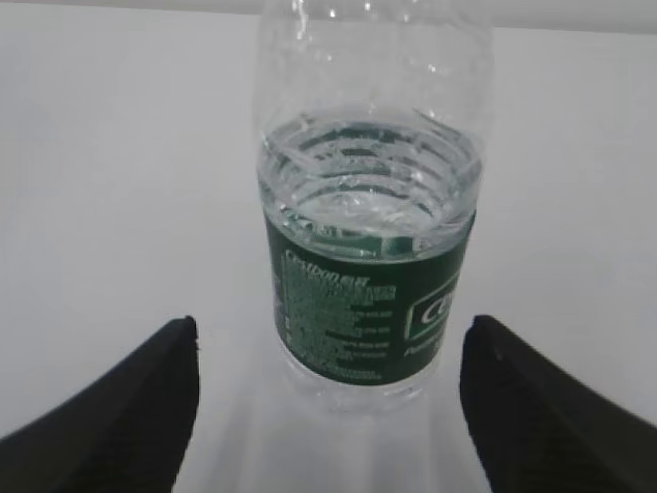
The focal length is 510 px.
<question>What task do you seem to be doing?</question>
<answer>Reaching to grasp a water bottle</answer>
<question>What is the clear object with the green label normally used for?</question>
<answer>It is used to hold drinking water.</answer>
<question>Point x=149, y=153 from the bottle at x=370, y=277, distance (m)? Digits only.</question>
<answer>0.212</answer>
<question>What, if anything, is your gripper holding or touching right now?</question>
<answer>Nothing</answer>
